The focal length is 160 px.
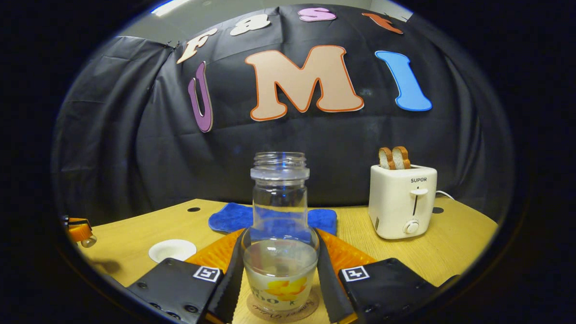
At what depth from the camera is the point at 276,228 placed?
3.92 inches

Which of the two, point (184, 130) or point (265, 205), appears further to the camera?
point (184, 130)

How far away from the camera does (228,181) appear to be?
2.146 feet

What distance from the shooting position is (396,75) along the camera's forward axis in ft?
1.278

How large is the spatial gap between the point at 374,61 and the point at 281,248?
68.8 cm

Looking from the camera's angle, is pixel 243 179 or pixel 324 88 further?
pixel 243 179

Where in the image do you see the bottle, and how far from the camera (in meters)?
(280, 229), 0.099 meters

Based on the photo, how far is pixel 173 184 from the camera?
28.46 inches

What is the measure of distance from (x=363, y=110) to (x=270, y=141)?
0.350 meters

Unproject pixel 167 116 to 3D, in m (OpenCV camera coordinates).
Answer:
(-0.664, -0.293, 0.633)

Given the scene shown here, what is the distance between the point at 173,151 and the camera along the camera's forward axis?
2.220 feet

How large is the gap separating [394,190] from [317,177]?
0.297m

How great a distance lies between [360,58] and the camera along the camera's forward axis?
417 mm

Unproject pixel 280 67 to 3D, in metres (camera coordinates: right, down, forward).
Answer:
(-0.025, -0.407, 0.484)

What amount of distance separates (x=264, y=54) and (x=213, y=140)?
0.482 m

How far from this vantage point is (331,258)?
0.086 m

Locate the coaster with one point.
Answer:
(282,316)

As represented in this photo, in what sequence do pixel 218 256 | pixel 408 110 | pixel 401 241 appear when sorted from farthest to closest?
pixel 408 110 > pixel 401 241 > pixel 218 256

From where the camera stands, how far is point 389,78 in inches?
15.81
